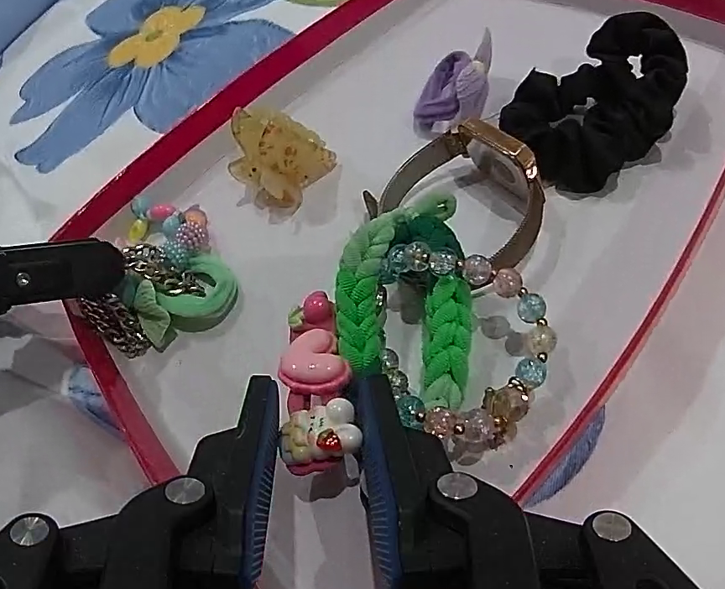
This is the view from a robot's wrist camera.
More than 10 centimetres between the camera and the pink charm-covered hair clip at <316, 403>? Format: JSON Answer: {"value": true}
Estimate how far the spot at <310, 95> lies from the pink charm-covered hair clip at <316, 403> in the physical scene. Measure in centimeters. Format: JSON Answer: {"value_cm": 17.8}
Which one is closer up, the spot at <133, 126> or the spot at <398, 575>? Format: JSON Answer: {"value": "spot at <398, 575>"}
